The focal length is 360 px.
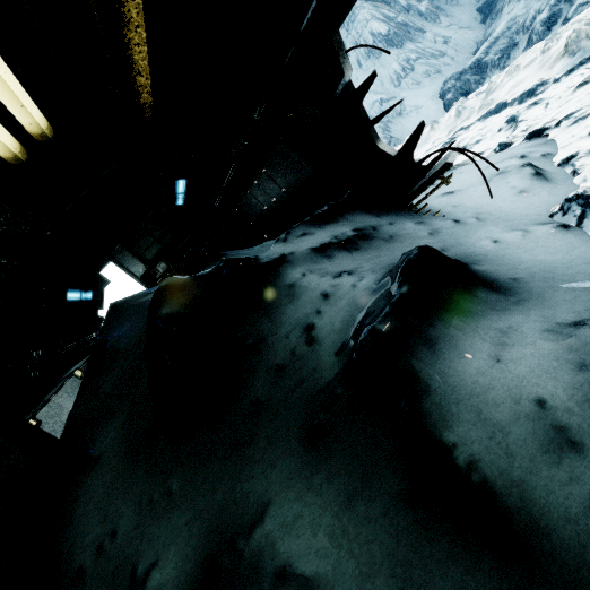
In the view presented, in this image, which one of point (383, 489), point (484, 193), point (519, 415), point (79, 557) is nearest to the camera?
point (519, 415)

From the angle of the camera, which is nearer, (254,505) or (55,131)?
(254,505)

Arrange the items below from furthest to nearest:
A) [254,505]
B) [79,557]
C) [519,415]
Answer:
1. [79,557]
2. [254,505]
3. [519,415]

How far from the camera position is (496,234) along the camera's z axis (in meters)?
3.10

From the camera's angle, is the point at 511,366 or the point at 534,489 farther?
the point at 511,366

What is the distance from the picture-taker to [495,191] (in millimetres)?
3960

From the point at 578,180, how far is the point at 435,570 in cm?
418

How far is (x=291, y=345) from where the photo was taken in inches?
89.4

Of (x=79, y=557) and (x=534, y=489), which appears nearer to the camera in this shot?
(x=534, y=489)

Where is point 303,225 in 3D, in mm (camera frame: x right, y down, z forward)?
(87, -631, 3283)

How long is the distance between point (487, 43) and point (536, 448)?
75.7ft

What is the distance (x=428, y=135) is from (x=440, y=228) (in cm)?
1503

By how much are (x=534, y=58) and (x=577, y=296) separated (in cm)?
1351

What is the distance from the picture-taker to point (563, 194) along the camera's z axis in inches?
141

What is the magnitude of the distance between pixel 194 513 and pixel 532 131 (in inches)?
267

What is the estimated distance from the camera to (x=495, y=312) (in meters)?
1.89

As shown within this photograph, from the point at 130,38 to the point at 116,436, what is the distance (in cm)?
265

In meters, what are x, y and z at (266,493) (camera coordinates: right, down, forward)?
(-0.13, 0.95, 1.74)

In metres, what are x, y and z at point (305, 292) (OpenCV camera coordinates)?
(0.08, -0.02, 2.51)

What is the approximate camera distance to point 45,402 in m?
6.14

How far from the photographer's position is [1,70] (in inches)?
61.6

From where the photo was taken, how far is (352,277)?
2.43m

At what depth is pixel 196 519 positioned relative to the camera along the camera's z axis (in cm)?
188
